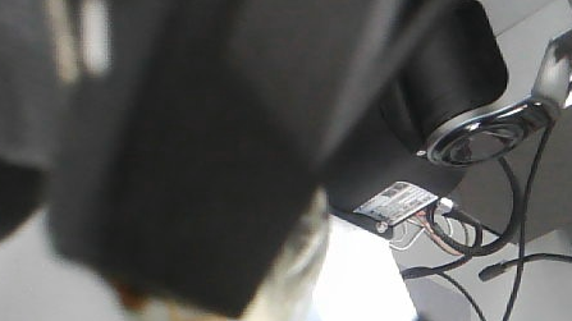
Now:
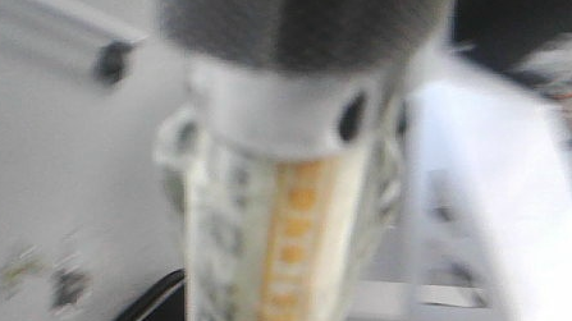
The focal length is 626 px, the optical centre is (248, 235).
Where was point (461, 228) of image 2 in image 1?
out of view
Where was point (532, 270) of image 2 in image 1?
out of view
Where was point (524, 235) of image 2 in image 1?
out of view
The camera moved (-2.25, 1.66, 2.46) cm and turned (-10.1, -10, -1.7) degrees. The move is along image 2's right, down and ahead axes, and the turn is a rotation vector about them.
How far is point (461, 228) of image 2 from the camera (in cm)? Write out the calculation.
Same point in image 1: out of view, so can't triangulate
Depth by eye ≈ 48.9 cm
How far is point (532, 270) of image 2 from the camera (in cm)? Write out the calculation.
Same point in image 1: out of view, so can't triangulate
Depth by eye ≈ 49.4 cm
